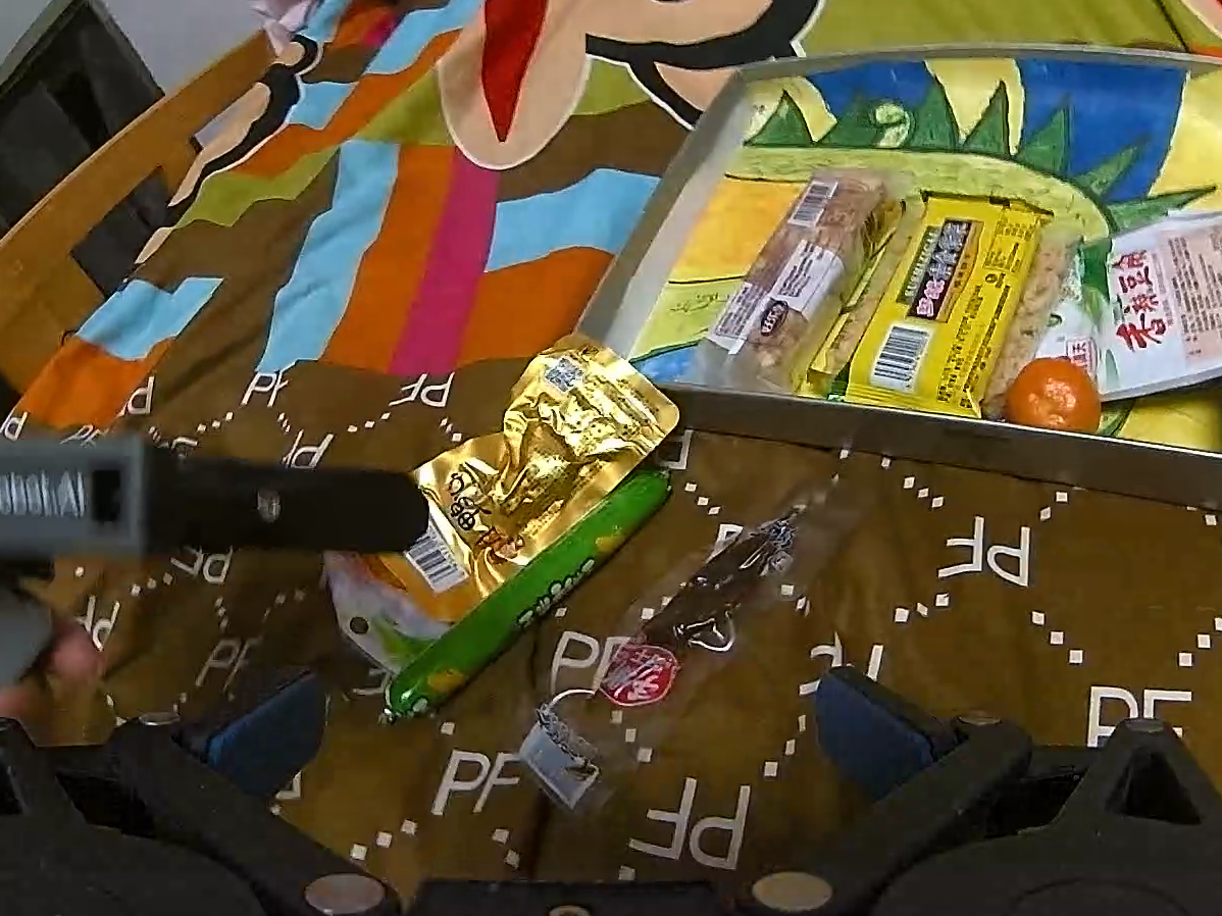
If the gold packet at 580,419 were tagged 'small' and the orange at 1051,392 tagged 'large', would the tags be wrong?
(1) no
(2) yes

(2)

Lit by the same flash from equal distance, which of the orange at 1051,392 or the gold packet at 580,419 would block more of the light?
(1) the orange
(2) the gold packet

(2)

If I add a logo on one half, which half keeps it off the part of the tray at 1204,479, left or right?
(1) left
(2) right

(1)

